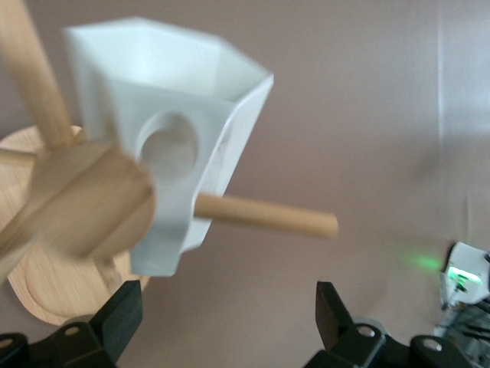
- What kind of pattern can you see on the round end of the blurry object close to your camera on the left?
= Wood grain
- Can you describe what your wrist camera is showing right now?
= A white, angular, open-topped object with a round recess in its side sits among light wooden rods and round wooden pieces on a brownish surface, with black gripper fingers at the bottom and a device with a glowing green light on the right.
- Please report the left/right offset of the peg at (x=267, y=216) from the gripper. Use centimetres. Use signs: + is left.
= -2
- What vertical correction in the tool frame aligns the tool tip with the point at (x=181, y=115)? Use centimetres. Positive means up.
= +9
